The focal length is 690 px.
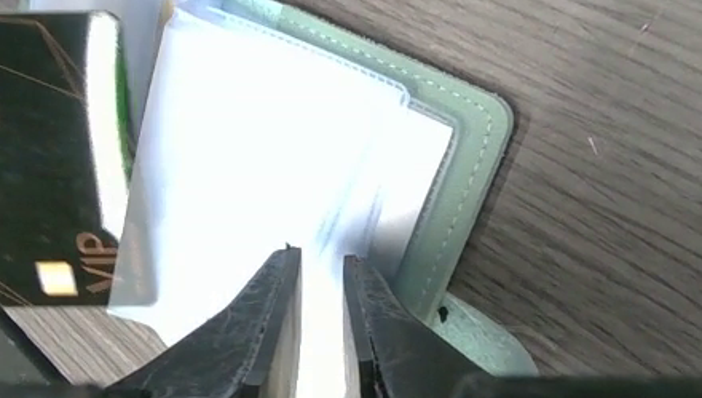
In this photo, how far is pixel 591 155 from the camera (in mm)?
125

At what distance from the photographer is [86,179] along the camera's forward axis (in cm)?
17.0

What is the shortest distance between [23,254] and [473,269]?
11.9 centimetres

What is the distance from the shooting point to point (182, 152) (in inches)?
6.67

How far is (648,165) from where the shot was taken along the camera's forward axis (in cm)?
12.0

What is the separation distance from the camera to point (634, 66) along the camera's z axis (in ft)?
0.389

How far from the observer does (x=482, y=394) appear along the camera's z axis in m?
0.038

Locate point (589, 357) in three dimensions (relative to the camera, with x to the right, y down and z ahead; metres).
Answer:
(0.045, 0.030, 0.132)

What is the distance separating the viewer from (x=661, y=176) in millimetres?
119

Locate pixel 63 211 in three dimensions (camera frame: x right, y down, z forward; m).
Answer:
(-0.074, 0.003, 0.174)

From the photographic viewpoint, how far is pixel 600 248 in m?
0.127

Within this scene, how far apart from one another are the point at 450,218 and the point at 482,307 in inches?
0.79

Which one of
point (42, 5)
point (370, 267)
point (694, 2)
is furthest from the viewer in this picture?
point (42, 5)

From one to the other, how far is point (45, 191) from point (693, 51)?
145mm

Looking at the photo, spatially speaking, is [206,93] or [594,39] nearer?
[594,39]

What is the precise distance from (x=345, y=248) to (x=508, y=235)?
0.035m

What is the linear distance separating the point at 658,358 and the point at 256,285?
7.3cm

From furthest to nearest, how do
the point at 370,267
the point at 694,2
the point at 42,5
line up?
the point at 42,5 > the point at 370,267 > the point at 694,2

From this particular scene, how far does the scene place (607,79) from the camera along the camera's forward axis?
12.2 cm

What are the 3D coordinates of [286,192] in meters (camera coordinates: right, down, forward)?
(-0.015, -0.001, 0.157)

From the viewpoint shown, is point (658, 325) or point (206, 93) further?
point (206, 93)

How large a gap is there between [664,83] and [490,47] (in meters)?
0.032
